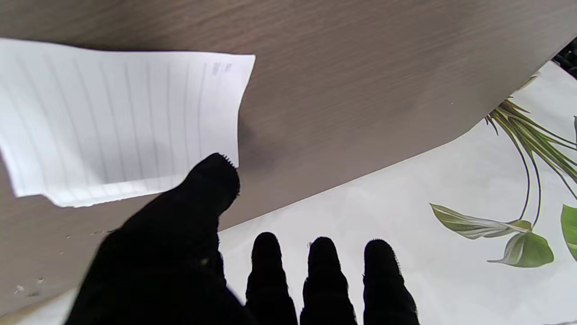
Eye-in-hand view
Q: Quick one: depth of pixel (36,140)? Tell me briefly.
A: From the lens, pixel (36,140) is about 4 in away.
Q: Taking depth into account, what's the distance between the letter at (117,122) and pixel (69,238)? Use a full sentence.
A: Taking depth into account, the letter at (117,122) and pixel (69,238) are 7 in apart.
Q: Could you estimate how far the letter at (117,122) is from the camera? Use a full sentence.
A: The photo places the letter at (117,122) at a depth of 4 in.
